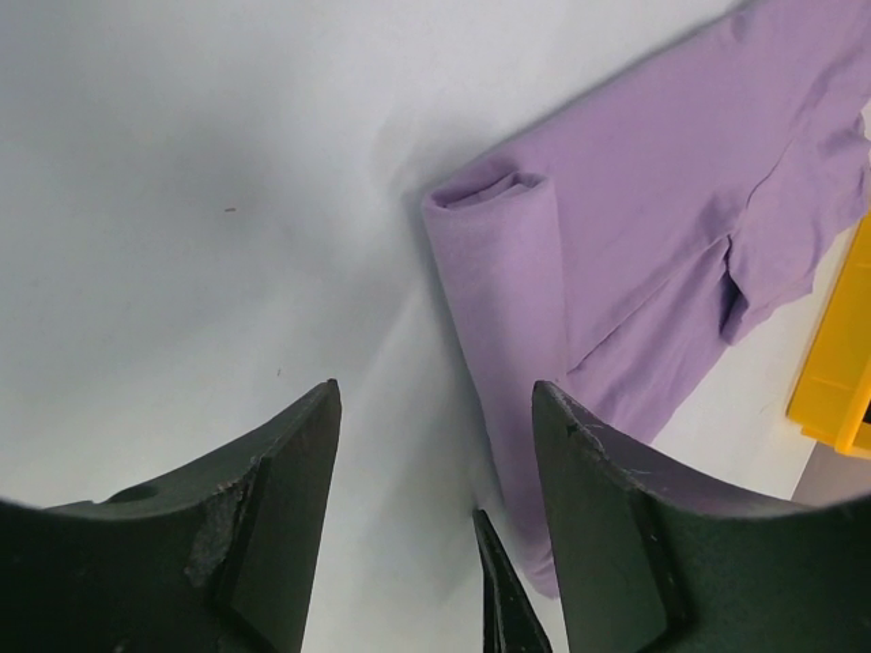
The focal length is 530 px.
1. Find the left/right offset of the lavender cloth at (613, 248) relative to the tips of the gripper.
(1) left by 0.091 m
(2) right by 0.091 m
2
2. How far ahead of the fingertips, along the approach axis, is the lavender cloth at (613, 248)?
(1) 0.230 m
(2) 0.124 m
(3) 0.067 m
2
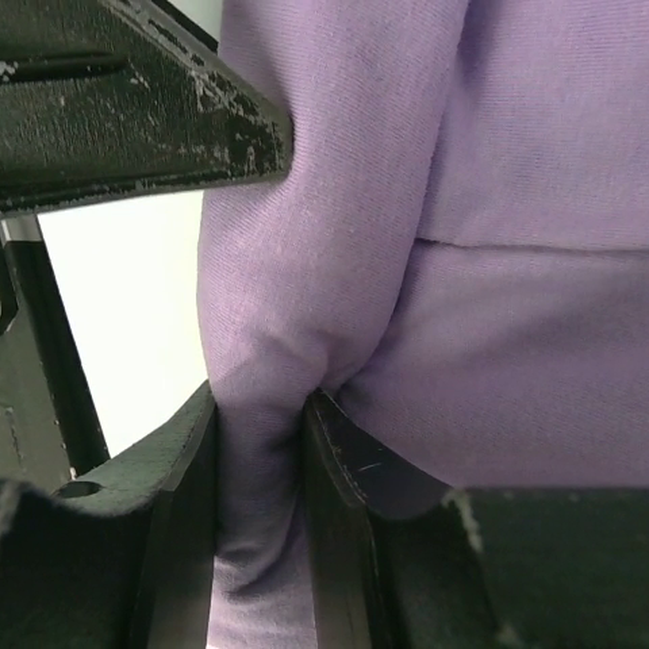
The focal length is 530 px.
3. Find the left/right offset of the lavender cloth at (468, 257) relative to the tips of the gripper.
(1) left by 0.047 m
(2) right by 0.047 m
2
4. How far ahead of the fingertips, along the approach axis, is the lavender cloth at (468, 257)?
0.005 m
